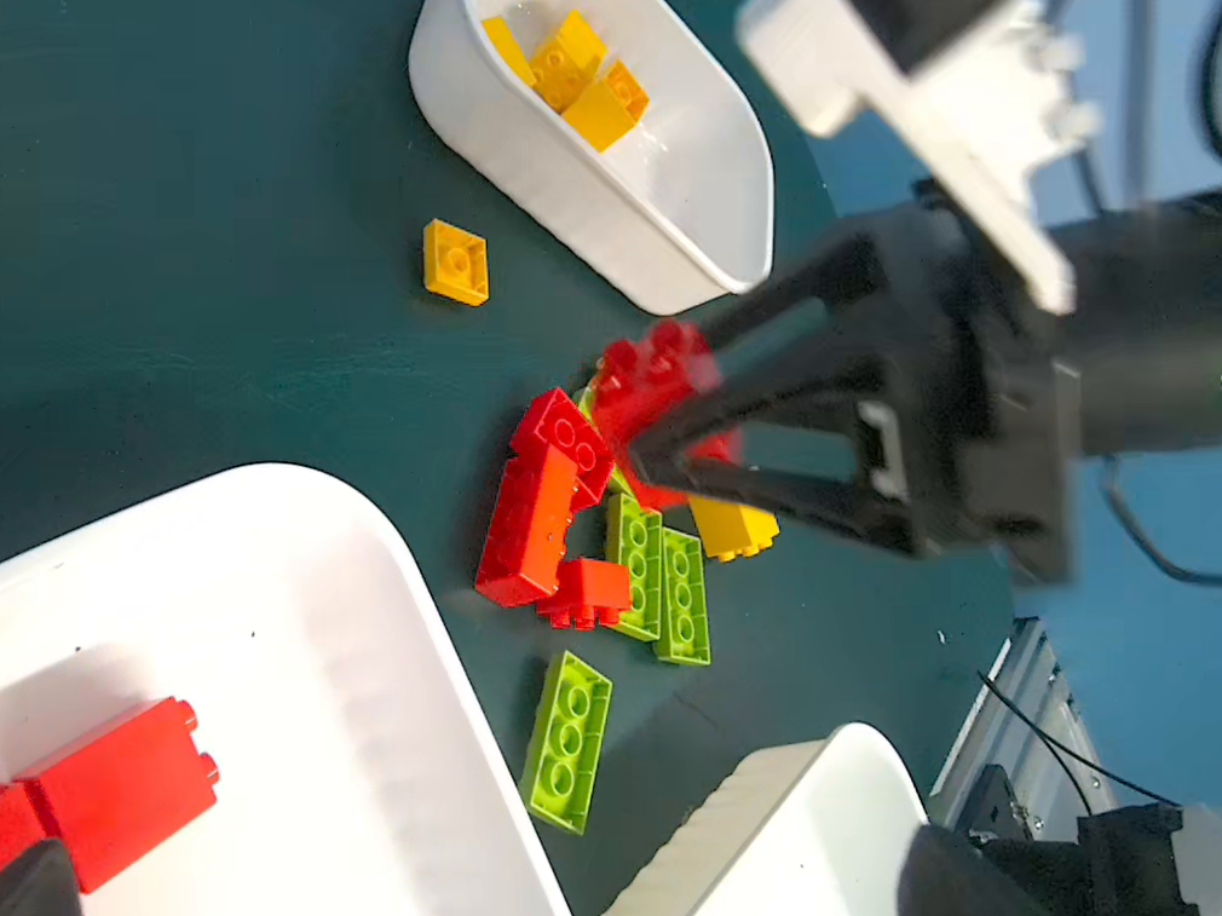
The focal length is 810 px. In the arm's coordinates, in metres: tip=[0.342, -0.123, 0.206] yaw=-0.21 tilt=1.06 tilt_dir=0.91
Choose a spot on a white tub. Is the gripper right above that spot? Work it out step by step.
White tub: at (355, 911)
Spot straight below the gripper: (92, 825)
Offset right in the image ≈ 0.097 m
Offset up in the image ≈ -0.027 m
Image right, in the arm's axes = (cos(yaw), sin(yaw)) = (cos(-0.21), sin(-0.21)) = (0.978, -0.208)
Image up, in the arm's axes = (-sin(yaw), cos(yaw)) = (0.208, 0.978)
Move = offset right · image right + offset up · image up = 0.097 · (0.978, -0.208) + (-0.027) · (0.208, 0.978) = (0.089, -0.047) m
Goal = tip + move = (0.342, -0.123) + (0.089, -0.047) = (0.431, -0.170) m
Distance to move = √(0.089² + (-0.047)²) = 0.101 m
Lined up (within 0.02 m)? 0.101 ≥ 0.02, so no
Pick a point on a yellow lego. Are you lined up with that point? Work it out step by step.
Yellow lego: at (451, 251)
Spot straight below the gripper: (92, 825)
Offset right in the image ≈ 0.123 m
Offset up in the image ≈ 0.221 m
Image right, in the arm's axes = (cos(yaw), sin(yaw)) = (cos(-0.21), sin(-0.21)) = (0.978, -0.208)
Image up, in the arm's axes = (-sin(yaw), cos(yaw)) = (0.208, 0.978)
Move = offset right · image right + offset up · image up = 0.123 · (0.978, -0.208) + 0.221 · (0.208, 0.978) = (0.166, 0.191) m
Goal = tip + move = (0.342, -0.123) + (0.166, 0.191) = (0.508, 0.068) m
Distance to move = √(0.166² + 0.191²) = 0.253 m
Lined up (within 0.02 m)? 0.253 ≥ 0.02, so no
